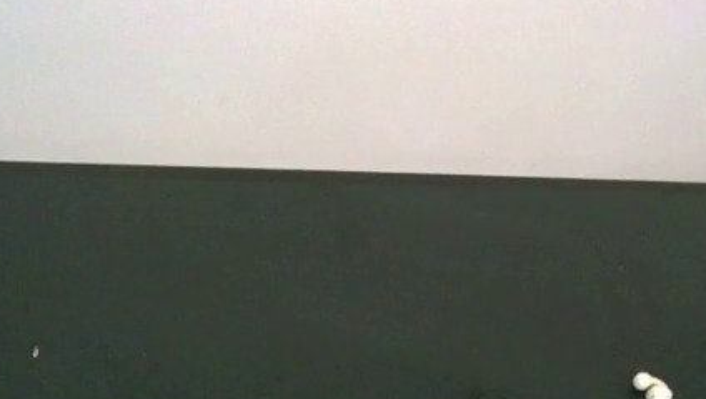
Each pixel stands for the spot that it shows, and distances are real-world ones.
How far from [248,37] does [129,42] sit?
8.8 centimetres

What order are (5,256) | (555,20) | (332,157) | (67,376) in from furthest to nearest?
(332,157) → (555,20) → (5,256) → (67,376)

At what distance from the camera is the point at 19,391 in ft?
1.455

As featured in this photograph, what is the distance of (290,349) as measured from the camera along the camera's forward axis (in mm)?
484

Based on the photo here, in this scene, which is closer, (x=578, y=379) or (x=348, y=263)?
(x=578, y=379)

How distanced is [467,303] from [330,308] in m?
0.102

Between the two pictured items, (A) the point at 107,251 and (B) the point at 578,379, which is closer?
(B) the point at 578,379

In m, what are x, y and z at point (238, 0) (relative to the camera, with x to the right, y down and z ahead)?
(-0.082, -0.144, 0.554)

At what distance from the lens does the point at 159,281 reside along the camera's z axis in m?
0.523

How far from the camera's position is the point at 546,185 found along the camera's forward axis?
2.161ft

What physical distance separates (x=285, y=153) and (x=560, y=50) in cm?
24.7

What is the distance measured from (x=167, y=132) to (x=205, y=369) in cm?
22.8

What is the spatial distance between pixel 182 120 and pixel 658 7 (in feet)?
1.303

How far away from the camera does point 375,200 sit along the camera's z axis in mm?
618

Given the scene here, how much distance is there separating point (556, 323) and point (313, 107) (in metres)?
0.264

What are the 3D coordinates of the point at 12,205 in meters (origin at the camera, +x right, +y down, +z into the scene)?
(-0.257, 0.006, 0.574)

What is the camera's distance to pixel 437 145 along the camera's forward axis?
64.5 cm

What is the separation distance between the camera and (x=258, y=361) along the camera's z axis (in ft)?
1.554

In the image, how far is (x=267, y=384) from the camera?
46.0cm

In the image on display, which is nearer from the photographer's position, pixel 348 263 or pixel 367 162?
pixel 348 263

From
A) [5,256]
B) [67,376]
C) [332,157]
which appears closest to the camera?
[67,376]

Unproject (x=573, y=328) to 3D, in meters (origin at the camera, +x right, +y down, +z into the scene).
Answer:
(0.164, 0.096, 0.519)

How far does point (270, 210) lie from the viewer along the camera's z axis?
1.952ft
